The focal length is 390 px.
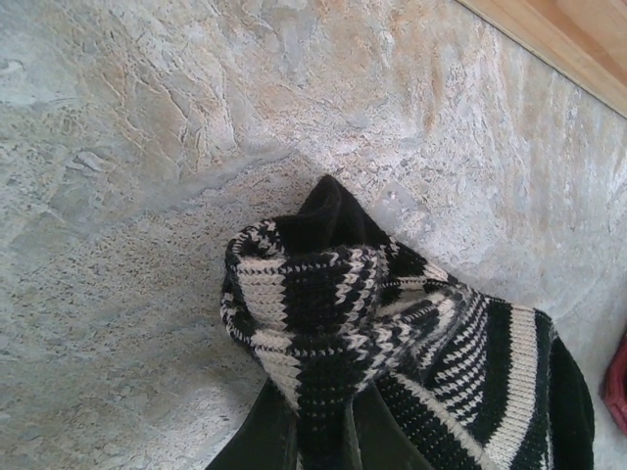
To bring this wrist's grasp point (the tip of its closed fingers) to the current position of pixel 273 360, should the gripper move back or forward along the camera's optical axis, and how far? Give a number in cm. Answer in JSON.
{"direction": "back", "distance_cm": 2.6}

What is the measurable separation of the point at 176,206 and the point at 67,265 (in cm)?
2.8

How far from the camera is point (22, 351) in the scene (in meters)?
0.08

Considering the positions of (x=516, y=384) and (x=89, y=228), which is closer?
(x=89, y=228)

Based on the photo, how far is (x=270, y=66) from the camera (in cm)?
10.3

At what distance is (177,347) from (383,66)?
4.03 inches

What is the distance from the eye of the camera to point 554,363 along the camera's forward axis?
0.491 feet

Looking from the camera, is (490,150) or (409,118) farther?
(490,150)

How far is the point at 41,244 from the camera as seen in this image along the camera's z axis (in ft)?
0.27

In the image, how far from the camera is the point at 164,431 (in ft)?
0.33

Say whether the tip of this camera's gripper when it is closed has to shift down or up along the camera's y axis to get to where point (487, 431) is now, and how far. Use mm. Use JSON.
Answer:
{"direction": "down", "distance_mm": 30}

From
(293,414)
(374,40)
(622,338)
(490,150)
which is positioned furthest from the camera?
(622,338)

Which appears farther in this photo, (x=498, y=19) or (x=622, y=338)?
(x=622, y=338)

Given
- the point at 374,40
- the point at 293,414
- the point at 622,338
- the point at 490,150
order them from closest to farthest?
the point at 293,414 → the point at 374,40 → the point at 490,150 → the point at 622,338

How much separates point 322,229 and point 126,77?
0.06 m

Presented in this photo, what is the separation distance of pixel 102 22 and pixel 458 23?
11.2 cm

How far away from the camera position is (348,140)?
11.7cm

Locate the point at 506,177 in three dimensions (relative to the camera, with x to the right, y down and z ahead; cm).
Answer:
(7.9, -2.4, 15.5)

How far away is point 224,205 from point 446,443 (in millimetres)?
78

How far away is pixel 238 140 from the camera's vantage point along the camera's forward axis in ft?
0.33

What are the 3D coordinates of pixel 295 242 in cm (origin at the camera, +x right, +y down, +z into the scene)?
(-0.4, 0.1, 9.7)

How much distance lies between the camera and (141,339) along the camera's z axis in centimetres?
9.6

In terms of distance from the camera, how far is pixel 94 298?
0.295 feet

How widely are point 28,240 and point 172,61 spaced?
5.2cm

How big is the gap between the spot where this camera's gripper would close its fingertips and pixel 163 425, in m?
0.04

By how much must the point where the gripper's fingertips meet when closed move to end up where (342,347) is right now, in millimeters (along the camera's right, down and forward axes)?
(4, -13, -27)

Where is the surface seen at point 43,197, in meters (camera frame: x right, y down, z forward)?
(-0.058, -0.009, 0.083)
